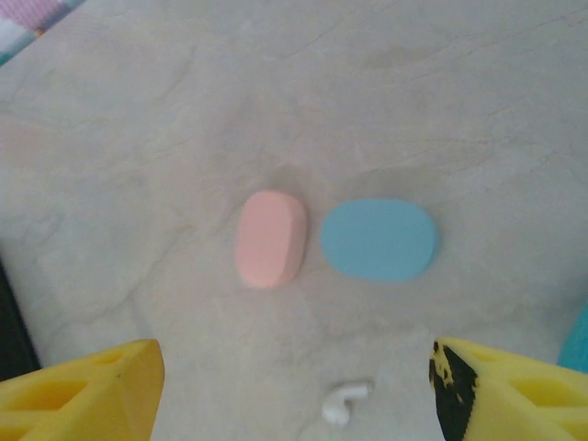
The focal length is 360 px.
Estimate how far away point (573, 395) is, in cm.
6.5
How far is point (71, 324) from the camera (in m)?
0.376
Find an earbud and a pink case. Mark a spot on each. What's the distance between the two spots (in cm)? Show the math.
Earbud: at (344, 401), depth ~ 20.8 cm
Pink case: at (270, 238), depth ~ 21.4 cm
Offset in the image plane ~ 10.4 cm
Depth offset = 21.4 - 20.8 = 0.6 cm
Total distance = sqrt(offset in the image plane**2 + depth offset**2) = sqrt(10.4**2 + 0.6**2) = 10.4 cm
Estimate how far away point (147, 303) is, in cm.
31.0
